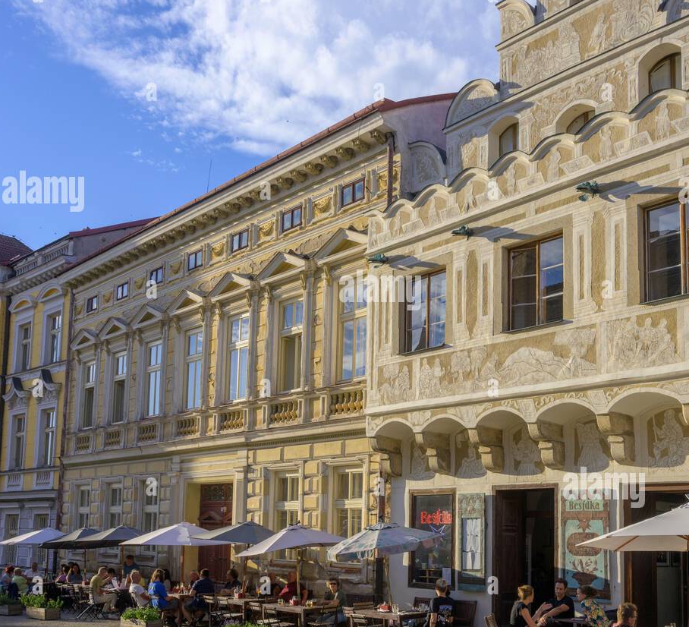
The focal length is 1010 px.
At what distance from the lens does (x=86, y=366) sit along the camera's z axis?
106ft

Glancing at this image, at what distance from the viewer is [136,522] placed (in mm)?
28374

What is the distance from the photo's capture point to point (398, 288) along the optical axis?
771 inches

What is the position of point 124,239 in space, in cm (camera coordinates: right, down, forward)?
(-656, -221, 3037)

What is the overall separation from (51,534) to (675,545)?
67.2 feet

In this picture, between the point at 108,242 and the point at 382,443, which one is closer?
the point at 382,443

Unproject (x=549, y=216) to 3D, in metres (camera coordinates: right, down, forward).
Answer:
(3.39, -1.60, 16.52)

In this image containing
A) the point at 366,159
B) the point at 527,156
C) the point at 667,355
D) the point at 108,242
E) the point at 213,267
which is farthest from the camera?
the point at 108,242

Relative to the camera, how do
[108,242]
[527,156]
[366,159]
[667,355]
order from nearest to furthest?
1. [667,355]
2. [527,156]
3. [366,159]
4. [108,242]

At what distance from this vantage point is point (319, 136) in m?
22.3

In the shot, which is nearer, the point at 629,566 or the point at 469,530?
the point at 629,566

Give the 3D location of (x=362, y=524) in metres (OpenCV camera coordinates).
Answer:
(0.36, 4.26, 20.29)

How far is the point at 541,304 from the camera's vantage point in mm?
16616

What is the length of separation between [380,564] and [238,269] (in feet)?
29.9

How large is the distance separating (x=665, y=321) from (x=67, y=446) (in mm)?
23266

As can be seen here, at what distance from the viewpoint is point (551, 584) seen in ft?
56.5

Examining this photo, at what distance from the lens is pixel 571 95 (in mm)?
17496

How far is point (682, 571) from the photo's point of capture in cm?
1547

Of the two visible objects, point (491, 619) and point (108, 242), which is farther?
point (108, 242)

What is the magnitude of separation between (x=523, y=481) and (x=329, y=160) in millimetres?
8859

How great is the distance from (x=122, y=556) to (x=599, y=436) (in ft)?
57.1

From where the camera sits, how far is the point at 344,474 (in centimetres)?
2119

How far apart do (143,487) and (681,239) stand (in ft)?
59.9
